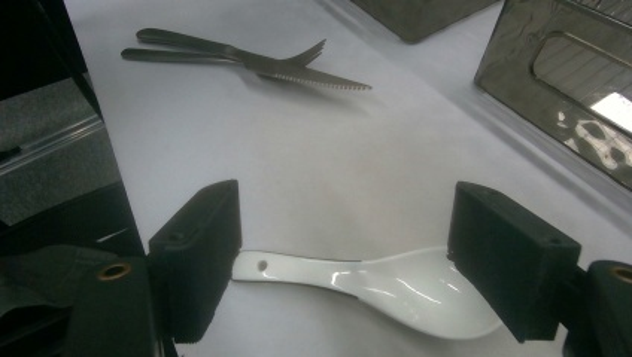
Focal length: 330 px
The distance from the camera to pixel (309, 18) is 30.2cm.
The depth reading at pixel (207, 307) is 7.3cm.
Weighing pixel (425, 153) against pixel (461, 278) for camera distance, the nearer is pixel (461, 278).
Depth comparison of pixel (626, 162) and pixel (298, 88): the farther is pixel (298, 88).
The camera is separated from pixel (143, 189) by 21.3cm.
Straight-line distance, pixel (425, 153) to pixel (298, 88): 10.9cm.
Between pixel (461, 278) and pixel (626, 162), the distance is 11.8cm.
